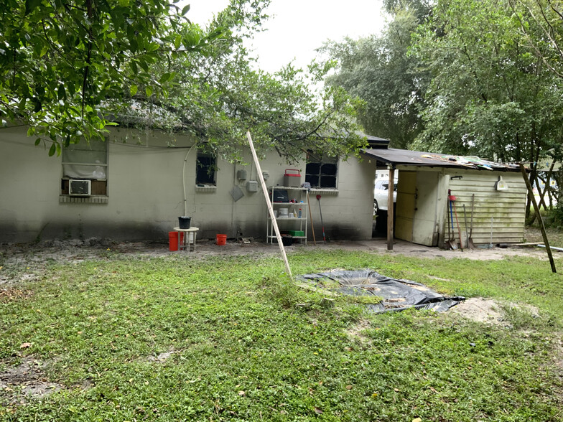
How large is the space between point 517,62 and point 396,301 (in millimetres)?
11718

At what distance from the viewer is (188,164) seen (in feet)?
29.9

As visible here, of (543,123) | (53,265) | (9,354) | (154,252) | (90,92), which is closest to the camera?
(90,92)

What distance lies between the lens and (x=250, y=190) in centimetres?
948

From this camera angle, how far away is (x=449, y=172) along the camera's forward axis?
9656mm

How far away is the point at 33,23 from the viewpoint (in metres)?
2.34

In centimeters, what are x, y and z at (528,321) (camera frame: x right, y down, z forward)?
(268, 120, 410)

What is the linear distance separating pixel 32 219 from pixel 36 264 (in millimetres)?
2231

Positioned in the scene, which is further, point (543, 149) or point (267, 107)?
point (543, 149)

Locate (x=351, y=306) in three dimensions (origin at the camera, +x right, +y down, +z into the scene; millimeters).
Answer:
(800, 1095, 4309)

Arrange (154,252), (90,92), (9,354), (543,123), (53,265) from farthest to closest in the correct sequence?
(543,123) → (154,252) → (53,265) → (9,354) → (90,92)

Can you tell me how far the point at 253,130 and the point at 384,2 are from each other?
15310mm

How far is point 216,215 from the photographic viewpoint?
31.0ft

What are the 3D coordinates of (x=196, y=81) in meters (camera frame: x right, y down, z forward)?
(-1.73, -2.63, 7.66)

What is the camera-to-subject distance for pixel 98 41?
87.0 inches

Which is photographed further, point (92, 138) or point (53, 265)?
point (92, 138)

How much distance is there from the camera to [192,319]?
12.9 ft

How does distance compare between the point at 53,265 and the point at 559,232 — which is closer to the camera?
the point at 53,265

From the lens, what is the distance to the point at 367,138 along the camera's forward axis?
9.83m

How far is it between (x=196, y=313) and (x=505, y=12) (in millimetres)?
13483

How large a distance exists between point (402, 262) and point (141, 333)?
18.3ft

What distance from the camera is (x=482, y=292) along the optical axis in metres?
5.08

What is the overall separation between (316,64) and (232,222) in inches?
167
